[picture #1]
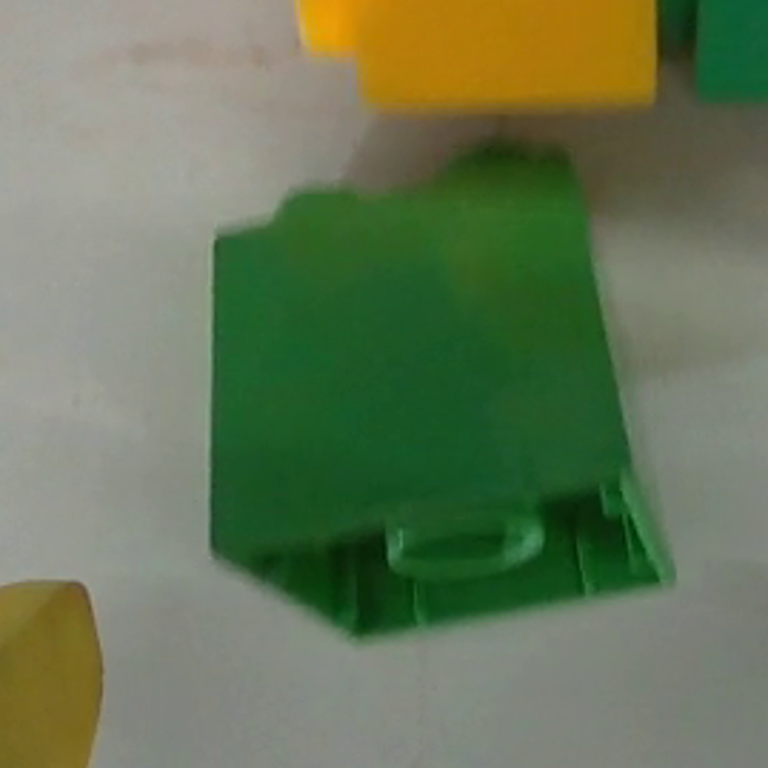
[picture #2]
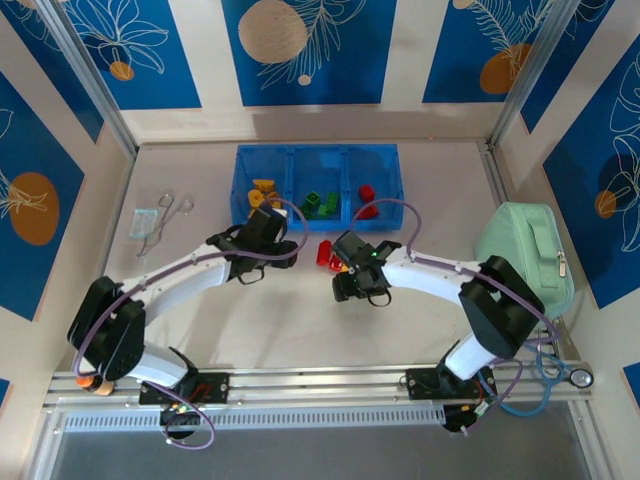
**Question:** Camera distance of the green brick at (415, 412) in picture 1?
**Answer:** The green brick at (415, 412) in picture 1 sits about 80 mm away.

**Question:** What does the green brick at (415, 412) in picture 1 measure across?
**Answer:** It's about 31 mm across.

